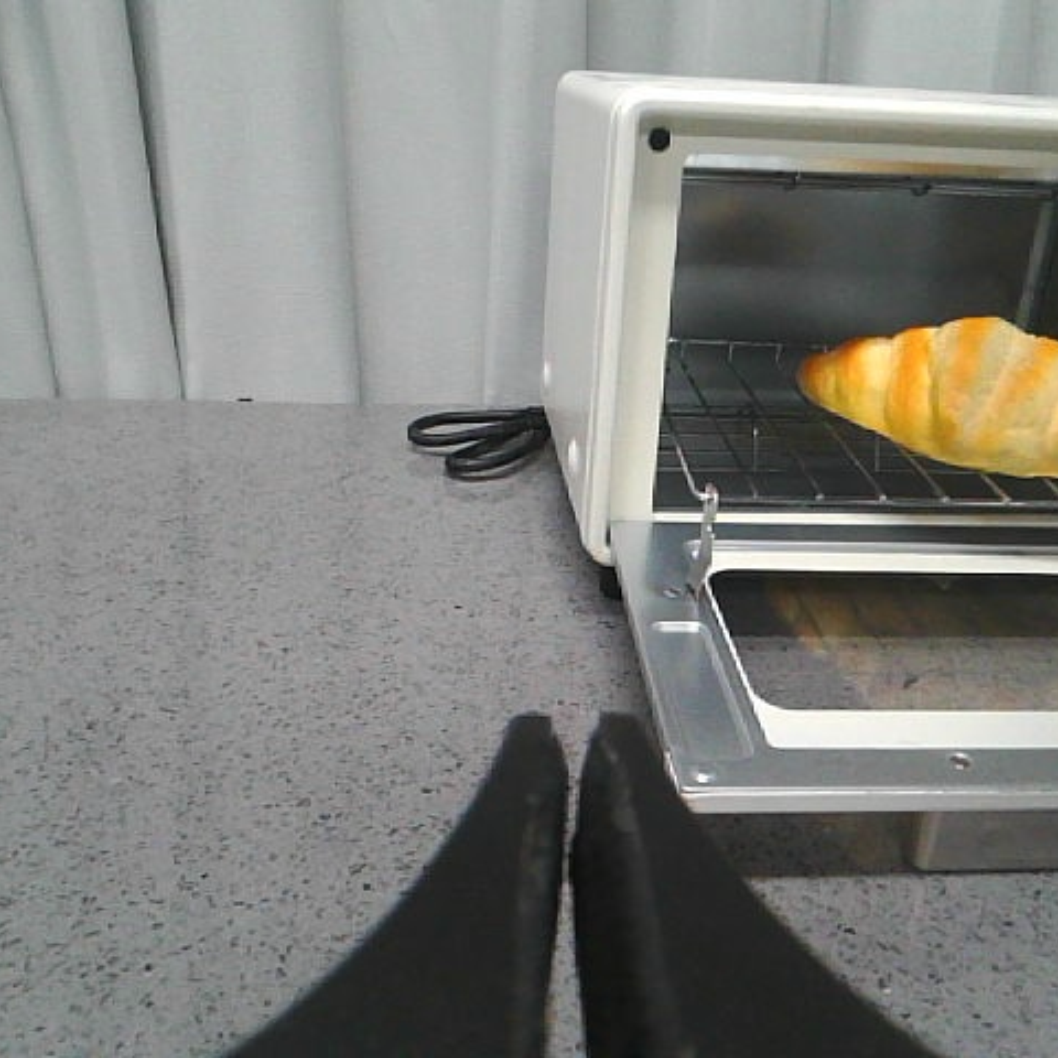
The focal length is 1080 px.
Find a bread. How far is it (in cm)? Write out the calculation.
Pixel: (979, 395)
Edge pixels: (996, 471), (1027, 333)
Size in the image = sqrt((1027 - 996)**2 + (471 - 333)**2) = 141 px
True size ~ 5.4 cm
Distance = focal length * true size / size in the image = 1080 * 5.4 / 141 = 41.4 cm
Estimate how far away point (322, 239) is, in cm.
64.1
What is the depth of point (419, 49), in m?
0.620
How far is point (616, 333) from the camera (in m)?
0.397
